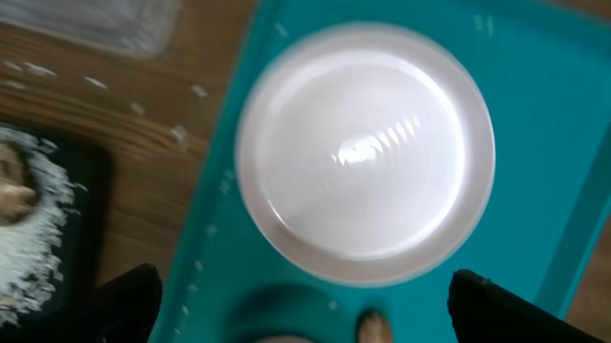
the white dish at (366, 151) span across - 20 cm
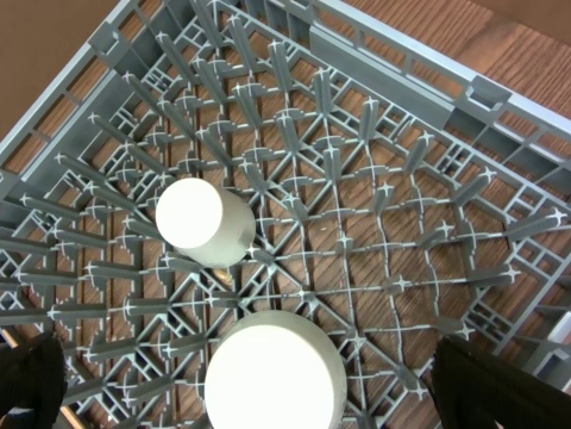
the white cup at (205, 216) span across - 6 cm
